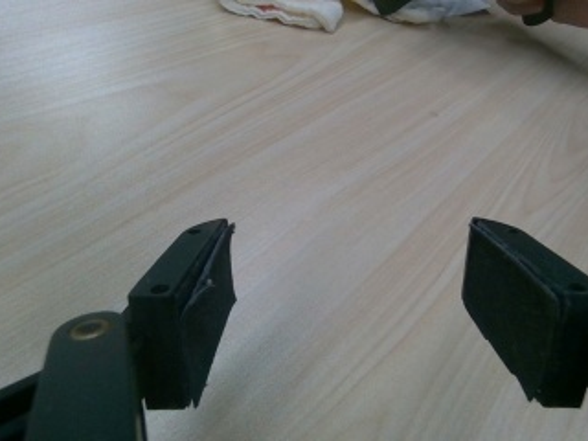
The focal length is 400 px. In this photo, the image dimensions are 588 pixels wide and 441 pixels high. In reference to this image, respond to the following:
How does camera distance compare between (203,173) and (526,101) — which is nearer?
(203,173)

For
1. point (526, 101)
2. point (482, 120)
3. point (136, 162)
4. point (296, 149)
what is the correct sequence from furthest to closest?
point (526, 101) > point (482, 120) > point (296, 149) > point (136, 162)

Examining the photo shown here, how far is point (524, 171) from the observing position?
239 millimetres

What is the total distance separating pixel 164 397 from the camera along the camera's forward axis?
0.238ft

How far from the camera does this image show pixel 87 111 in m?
0.198

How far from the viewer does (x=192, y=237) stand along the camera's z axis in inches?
3.55

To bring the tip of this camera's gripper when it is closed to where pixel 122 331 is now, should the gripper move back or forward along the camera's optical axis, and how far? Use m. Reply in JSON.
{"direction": "back", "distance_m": 0.046}

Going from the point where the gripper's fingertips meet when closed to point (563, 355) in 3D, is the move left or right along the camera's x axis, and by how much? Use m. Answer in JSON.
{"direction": "right", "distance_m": 0.032}

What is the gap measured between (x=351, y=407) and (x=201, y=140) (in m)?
0.140

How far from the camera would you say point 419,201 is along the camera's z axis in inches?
8.20

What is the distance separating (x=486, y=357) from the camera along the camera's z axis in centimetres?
16.5

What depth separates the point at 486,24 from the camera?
344 millimetres

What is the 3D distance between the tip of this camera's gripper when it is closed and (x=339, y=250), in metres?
0.069

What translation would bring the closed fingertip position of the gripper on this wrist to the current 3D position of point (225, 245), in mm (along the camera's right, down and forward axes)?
(-31, -2, -18)

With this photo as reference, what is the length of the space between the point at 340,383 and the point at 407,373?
0.028 m

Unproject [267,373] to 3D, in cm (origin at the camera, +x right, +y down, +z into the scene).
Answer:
(-1.0, 5.6, 14.6)

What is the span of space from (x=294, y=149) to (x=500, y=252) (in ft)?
0.468

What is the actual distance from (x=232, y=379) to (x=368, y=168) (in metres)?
0.127

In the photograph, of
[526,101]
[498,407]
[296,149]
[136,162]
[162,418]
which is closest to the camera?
[162,418]

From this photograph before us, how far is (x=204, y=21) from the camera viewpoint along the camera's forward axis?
260mm

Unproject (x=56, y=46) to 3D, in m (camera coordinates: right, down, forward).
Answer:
(-0.128, -0.094, 0.220)

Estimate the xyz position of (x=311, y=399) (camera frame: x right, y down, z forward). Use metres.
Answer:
(0.006, 0.065, 0.144)

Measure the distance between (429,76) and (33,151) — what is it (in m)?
0.242

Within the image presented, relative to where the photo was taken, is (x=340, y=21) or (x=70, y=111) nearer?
(x=70, y=111)

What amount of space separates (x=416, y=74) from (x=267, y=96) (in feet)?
0.376

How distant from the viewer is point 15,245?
0.155 meters
